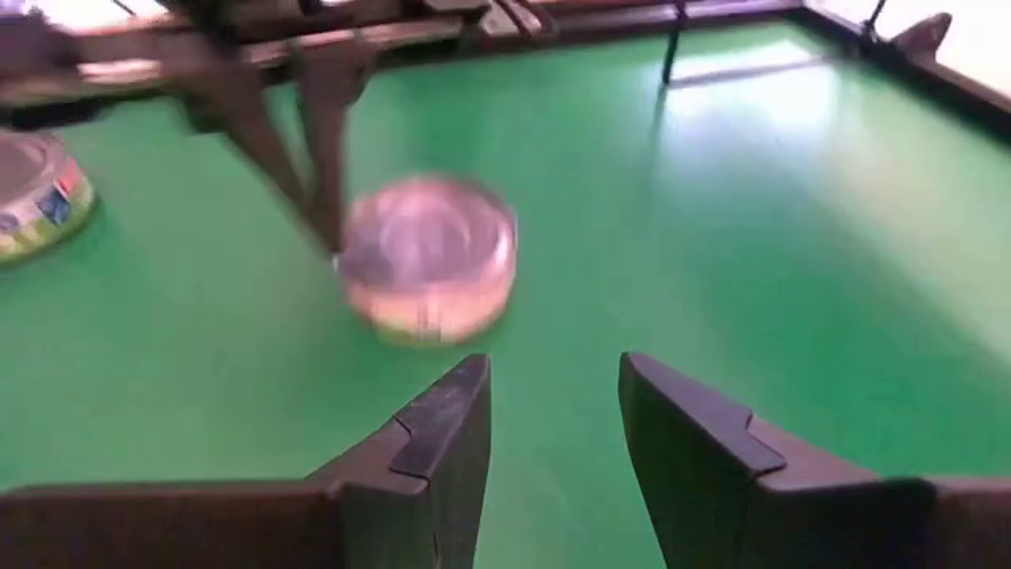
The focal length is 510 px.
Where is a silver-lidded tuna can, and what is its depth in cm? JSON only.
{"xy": [430, 253], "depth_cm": 23.1}
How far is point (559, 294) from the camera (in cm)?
25.8
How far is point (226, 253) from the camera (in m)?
0.273
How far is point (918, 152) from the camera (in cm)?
35.6
